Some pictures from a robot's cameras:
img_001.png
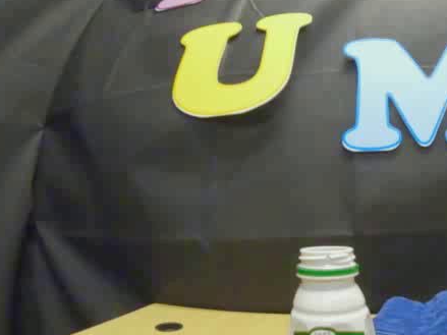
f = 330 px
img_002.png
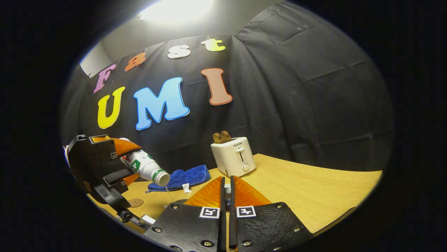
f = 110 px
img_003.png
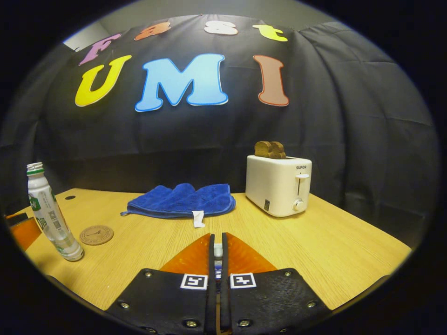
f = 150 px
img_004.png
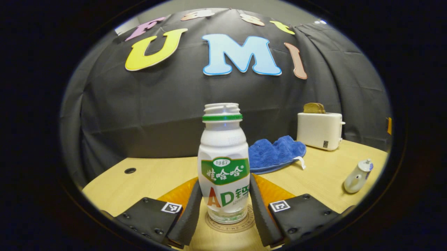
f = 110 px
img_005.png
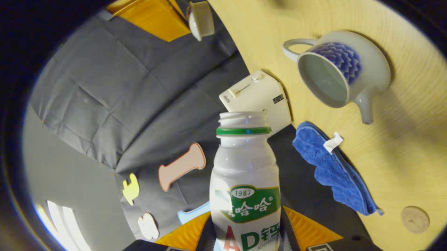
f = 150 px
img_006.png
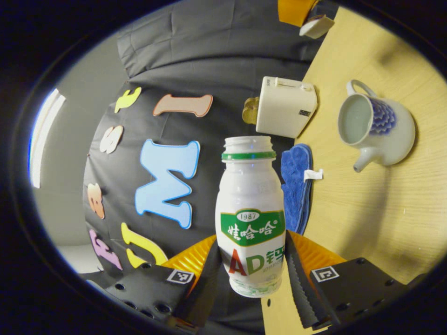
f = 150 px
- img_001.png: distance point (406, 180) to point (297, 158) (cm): 23.9
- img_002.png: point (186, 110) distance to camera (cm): 65.5
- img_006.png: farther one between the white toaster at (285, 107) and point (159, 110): point (159, 110)
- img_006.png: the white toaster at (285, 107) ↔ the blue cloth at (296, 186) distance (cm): 26.1
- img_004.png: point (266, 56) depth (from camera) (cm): 43.9
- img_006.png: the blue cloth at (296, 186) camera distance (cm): 38.0
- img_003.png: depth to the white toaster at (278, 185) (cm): 35.0
